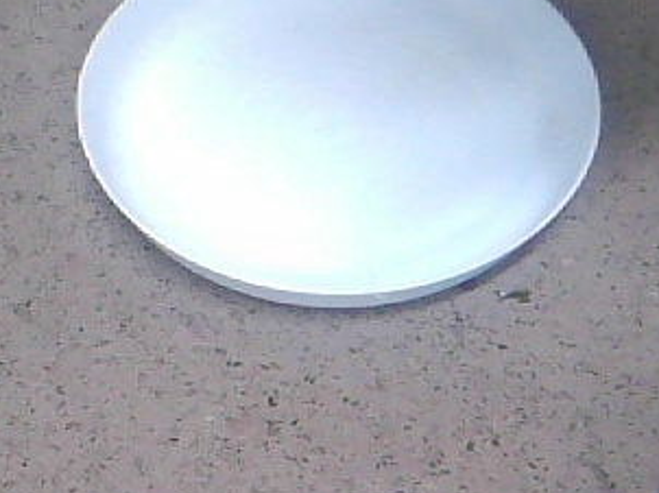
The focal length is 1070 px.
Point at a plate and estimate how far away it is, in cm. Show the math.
Position in the image: (337, 114)
Opposite edges: (79, 116), (598, 116)
Apparent size = 598 - 79 = 519 px
True size ≈ 18.0 cm
Depth = focal length × true size / apparent size = 1070 × 18.0 / 519 = 37.1 cm
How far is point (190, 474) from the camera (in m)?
0.321
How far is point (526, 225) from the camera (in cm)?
35.3
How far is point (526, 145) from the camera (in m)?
0.381
